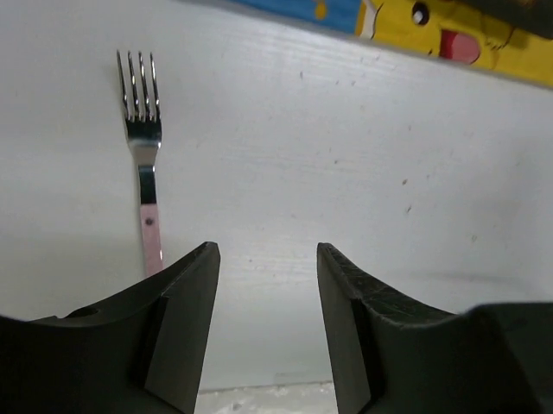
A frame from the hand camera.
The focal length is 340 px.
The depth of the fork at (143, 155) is 23.6 centimeters.
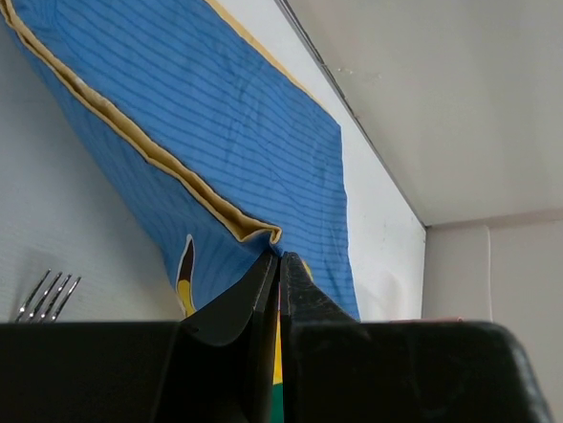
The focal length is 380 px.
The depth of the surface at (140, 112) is 30.4 centimeters.
